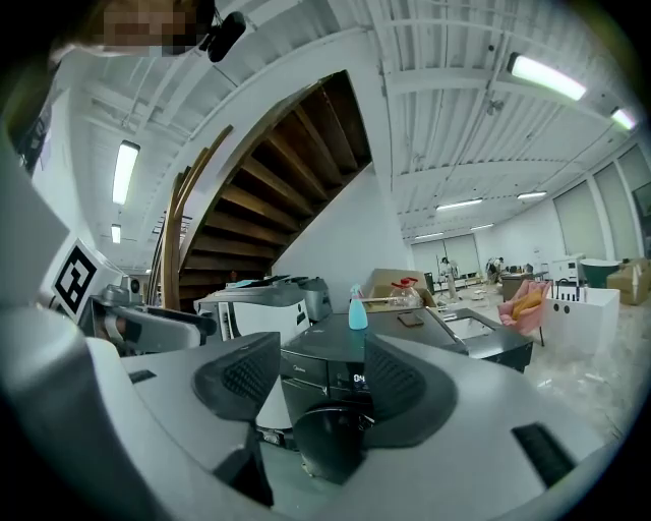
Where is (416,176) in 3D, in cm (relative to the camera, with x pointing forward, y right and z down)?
(232.1, 166.0, -146.3)

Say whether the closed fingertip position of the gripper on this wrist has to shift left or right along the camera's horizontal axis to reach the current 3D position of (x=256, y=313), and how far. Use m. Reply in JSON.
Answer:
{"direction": "left", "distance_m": 0.347}

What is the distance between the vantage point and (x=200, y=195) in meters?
1.22

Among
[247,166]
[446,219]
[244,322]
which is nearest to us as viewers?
[244,322]

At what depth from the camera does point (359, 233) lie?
1.96 m

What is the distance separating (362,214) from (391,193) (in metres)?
1.04

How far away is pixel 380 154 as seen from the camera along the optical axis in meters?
1.57

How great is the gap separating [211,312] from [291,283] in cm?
53.5

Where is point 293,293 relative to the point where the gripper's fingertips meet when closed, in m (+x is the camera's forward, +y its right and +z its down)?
(0.839, -0.196, 0.181)

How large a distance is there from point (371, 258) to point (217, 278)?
2044 millimetres

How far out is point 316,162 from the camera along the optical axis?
4.815 feet

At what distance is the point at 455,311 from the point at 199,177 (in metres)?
2.98

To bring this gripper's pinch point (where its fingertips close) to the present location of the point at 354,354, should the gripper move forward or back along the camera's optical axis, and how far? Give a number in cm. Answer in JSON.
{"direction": "forward", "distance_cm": 30.0}

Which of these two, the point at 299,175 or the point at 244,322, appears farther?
the point at 299,175

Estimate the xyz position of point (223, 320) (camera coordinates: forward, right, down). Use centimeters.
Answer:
(72.3, -57.2, 35.4)

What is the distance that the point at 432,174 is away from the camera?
2.22 metres

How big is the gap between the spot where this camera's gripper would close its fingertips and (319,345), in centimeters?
47.7

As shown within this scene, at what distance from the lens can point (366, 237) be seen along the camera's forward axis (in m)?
1.94

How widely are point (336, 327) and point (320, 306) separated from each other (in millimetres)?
831

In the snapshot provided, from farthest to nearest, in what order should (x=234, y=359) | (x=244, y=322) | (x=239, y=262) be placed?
1. (x=239, y=262)
2. (x=244, y=322)
3. (x=234, y=359)

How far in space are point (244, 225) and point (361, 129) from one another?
1.68 meters

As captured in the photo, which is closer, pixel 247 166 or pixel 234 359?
pixel 234 359

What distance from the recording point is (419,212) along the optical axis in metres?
4.08

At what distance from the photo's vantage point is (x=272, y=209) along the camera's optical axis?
5.335ft

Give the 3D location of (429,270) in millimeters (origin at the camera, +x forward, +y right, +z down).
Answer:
(5291, 4136, 519)

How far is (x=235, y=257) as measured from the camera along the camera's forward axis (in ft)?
5.95

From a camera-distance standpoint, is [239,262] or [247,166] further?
[239,262]
